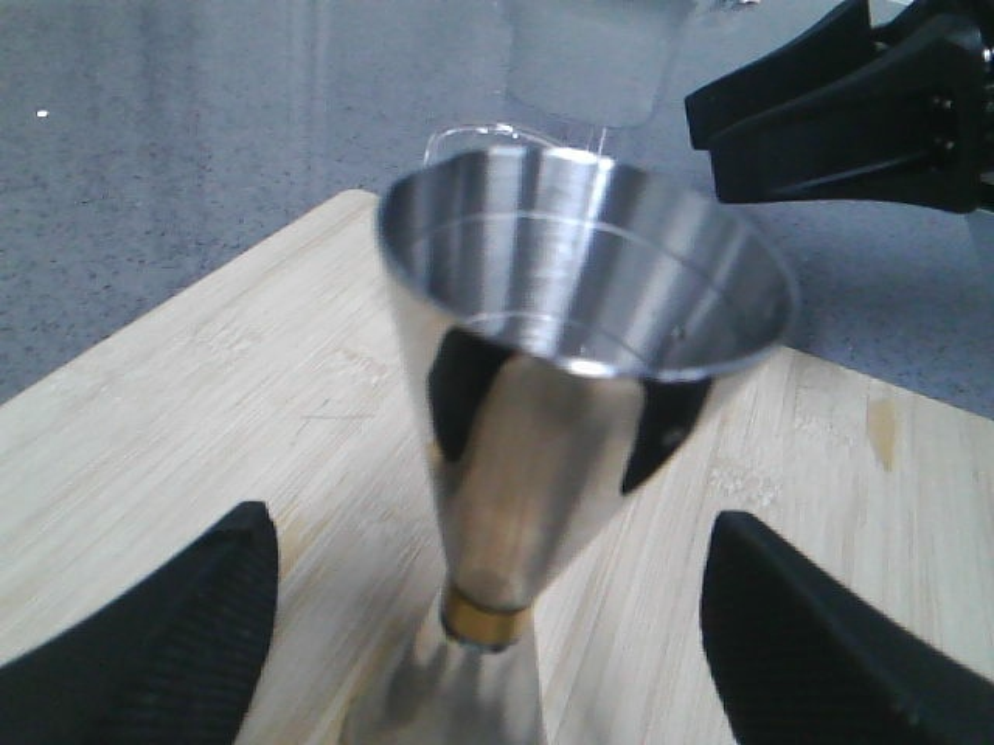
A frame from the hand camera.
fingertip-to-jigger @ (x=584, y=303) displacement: Right 1.2 centimetres / up 4.0 centimetres / forward 0.1 centimetres.
